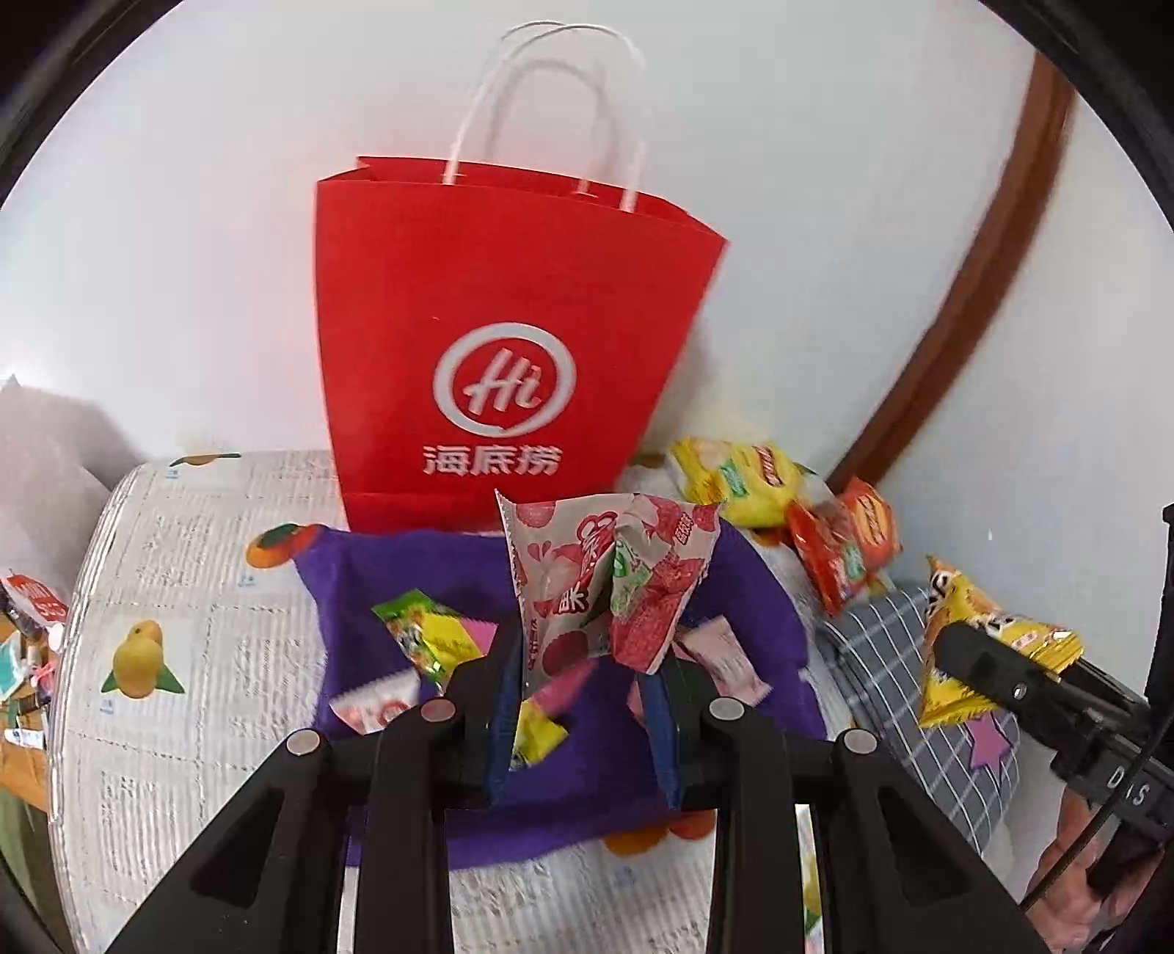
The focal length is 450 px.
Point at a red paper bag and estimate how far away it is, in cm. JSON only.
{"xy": [503, 323], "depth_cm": 22.9}
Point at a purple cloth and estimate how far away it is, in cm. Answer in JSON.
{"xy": [593, 787], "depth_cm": 24.9}
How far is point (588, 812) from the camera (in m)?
0.23
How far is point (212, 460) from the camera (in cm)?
33.8
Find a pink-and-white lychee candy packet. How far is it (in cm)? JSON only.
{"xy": [609, 571], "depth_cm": 11.5}
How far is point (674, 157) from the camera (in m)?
0.26
